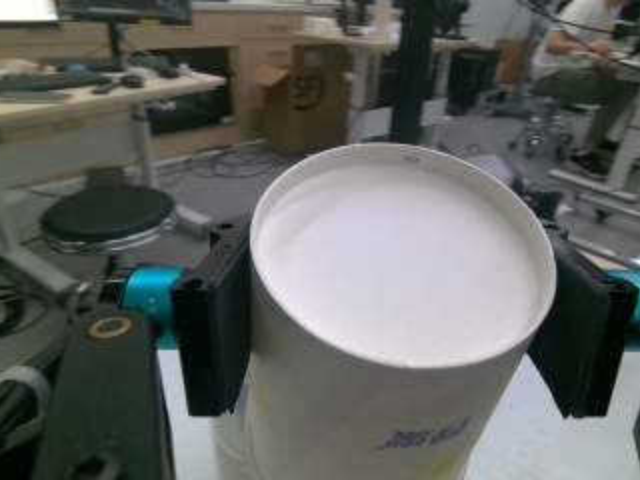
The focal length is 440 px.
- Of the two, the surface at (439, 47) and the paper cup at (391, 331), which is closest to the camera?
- The paper cup at (391, 331)
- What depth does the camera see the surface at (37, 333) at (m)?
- Around 1.372 meters
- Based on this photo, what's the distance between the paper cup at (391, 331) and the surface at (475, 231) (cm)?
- Around 3.2 centimeters
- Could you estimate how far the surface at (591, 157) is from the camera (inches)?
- Around 109.9 inches
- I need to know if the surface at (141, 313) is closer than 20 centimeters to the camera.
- Yes
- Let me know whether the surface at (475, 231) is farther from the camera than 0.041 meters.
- Yes
